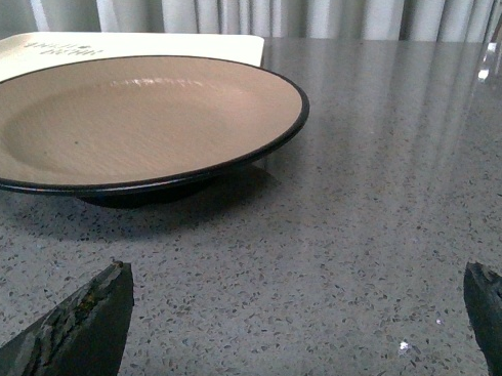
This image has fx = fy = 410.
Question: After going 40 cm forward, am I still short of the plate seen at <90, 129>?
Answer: no

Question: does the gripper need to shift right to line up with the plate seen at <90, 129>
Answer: no

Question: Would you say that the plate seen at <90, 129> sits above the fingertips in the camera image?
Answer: yes

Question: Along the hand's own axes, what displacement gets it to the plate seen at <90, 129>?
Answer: left 13.1 cm; down 4.6 cm; forward 20.4 cm

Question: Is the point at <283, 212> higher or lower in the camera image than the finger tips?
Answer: higher

